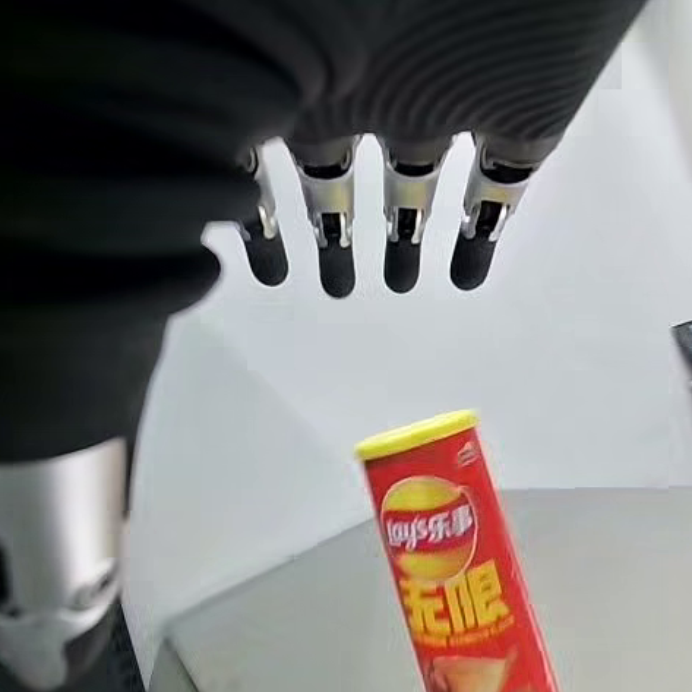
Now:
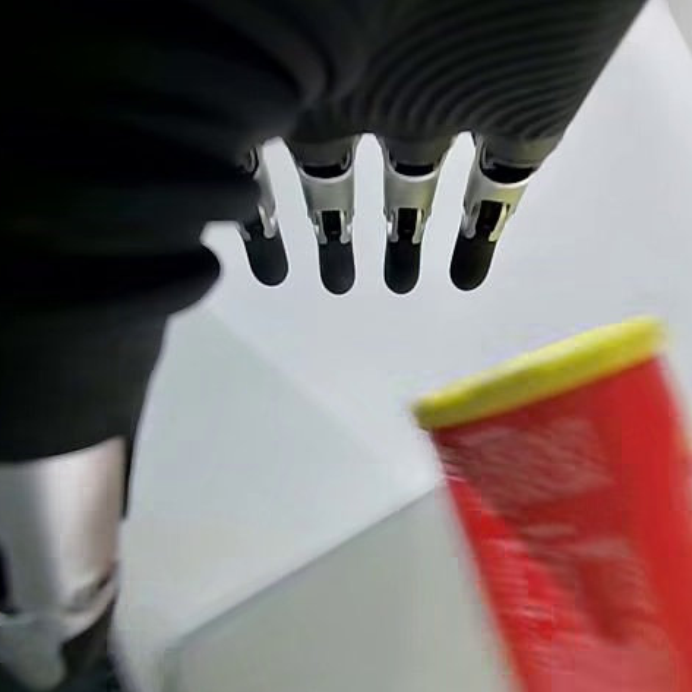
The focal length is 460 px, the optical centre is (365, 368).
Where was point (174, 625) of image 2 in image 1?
[171, 604]
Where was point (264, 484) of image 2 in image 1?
[256, 488]
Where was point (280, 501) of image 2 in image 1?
[269, 503]
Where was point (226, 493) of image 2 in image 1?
[223, 493]
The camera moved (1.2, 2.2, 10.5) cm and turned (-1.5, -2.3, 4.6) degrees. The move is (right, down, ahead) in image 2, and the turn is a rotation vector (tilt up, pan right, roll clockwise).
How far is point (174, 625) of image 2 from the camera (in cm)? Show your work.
In image 1: (171, 604)
Lens distortion: small
Corrected for the turn = (171, 604) rotated by (1.5, 2.3, -4.6) degrees = (213, 599)
Disparity in x = 213 - 174 = 39 px
Pixels from centre = 213 - 365 = -152 px
Depth = (focal length * move right - pixels from centre * move ahead) / disparity = (460 * 1.2 - (-152) * 10.5) / 39 = (552 - (-1596)) / 39 = 2148 / 39 = 55.1 cm
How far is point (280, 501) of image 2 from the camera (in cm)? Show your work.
In image 1: (269, 503)
Lens distortion: small
Corrected for the turn = (269, 503) rotated by (1.5, 2.3, -4.6) degrees = (299, 496)
Disparity in x = 299 - 280 = 19 px
Pixels from centre = 299 - 365 = -66 px
Depth = (focal length * move right - pixels from centre * move ahead) / disparity = (460 * 1.2 - (-66) * 10.5) / 19 = (552 - (-693)) / 19 = 1245 / 19 = 65.5 cm
